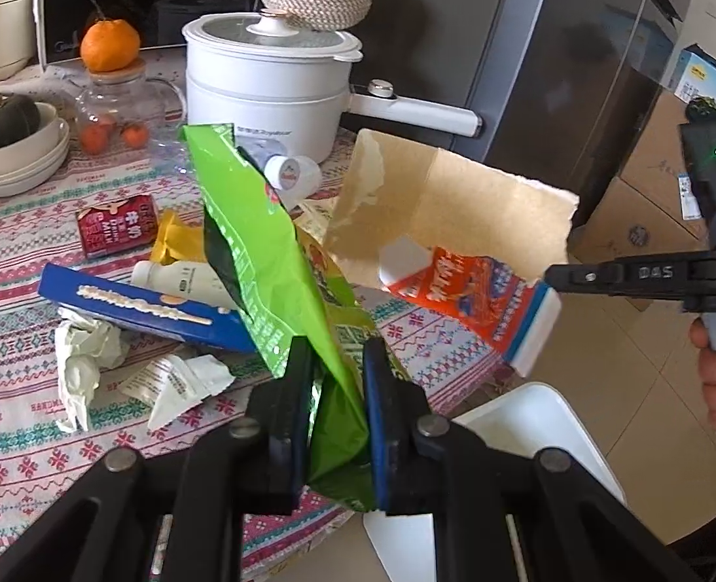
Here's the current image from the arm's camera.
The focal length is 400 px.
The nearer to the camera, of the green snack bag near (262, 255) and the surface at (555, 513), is the surface at (555, 513).
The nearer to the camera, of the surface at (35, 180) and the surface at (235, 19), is the surface at (35, 180).
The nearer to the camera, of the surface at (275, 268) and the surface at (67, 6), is the surface at (275, 268).
